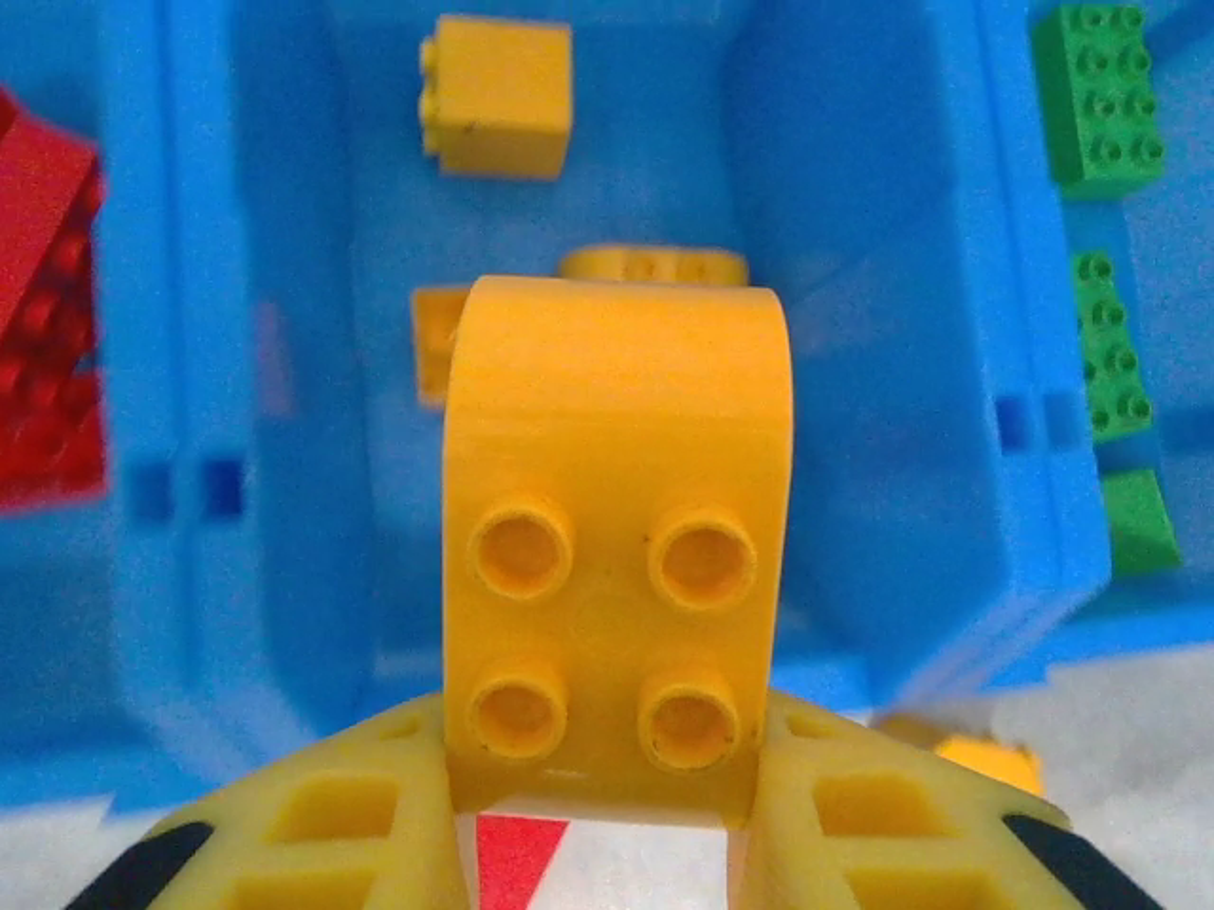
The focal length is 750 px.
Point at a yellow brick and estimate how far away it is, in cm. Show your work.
Position in the image: (496, 109)
Opposite edges: (421, 93), (571, 101)
Apparent size = √((571 − 421)² + (101 − 93)²) = 150 px
Real size ≈ 4.3 cm
Depth = focal length × real size ÷ apparent size = 750 × 4.3 ÷ 150 = 21.5 cm
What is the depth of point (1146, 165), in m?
0.26
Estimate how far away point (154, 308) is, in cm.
11.8
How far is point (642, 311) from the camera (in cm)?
7.4
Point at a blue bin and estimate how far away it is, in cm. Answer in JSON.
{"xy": [220, 615], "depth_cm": 11.5}
